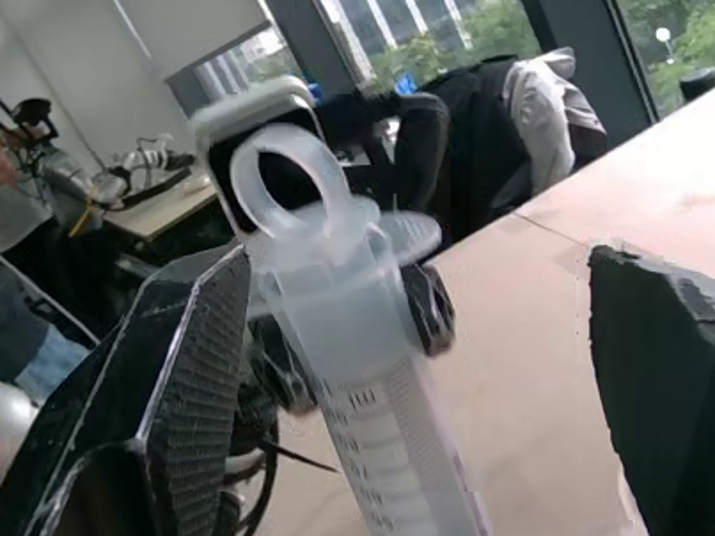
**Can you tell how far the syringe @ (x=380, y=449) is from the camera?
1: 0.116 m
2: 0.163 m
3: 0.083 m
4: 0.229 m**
4: 0.229 m

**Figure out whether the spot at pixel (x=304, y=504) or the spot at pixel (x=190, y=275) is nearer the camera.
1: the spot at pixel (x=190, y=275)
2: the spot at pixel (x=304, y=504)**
1: the spot at pixel (x=190, y=275)

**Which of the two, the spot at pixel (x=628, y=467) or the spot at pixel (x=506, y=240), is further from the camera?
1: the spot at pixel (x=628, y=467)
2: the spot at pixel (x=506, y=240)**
2: the spot at pixel (x=506, y=240)

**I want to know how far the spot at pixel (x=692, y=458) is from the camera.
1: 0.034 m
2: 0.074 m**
2: 0.074 m

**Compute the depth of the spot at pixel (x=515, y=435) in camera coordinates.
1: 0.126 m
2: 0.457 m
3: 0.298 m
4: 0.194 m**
2: 0.457 m

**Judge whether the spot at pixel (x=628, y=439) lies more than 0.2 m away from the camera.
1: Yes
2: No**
2: No

